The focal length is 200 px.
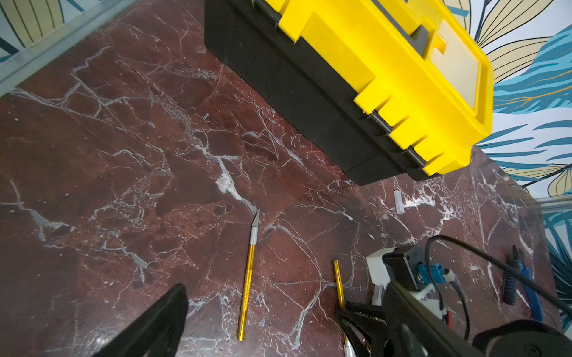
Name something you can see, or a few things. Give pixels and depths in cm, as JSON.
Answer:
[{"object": "bare knife", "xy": [248, 278], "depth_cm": 23.7}]

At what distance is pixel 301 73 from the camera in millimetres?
239

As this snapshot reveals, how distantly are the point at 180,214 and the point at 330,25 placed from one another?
0.778ft

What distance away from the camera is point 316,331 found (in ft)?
0.840

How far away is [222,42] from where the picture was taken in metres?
0.273

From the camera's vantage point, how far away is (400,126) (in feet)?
0.670

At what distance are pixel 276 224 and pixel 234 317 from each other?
0.110 meters

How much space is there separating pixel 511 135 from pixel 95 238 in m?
0.910

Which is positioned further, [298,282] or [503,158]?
[503,158]

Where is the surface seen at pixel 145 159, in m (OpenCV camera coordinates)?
(-0.161, -0.021, 0.230)

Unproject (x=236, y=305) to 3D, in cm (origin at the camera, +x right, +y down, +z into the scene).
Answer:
(-5.4, 13.6, 22.8)

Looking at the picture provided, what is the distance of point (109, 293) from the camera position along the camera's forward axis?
188mm

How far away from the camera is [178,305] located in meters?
0.088

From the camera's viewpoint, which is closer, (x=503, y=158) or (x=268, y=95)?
(x=268, y=95)

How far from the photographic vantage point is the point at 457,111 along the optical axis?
186mm

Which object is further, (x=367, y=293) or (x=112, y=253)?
(x=367, y=293)

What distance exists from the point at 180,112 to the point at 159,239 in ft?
0.491

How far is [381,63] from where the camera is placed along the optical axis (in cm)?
18.4
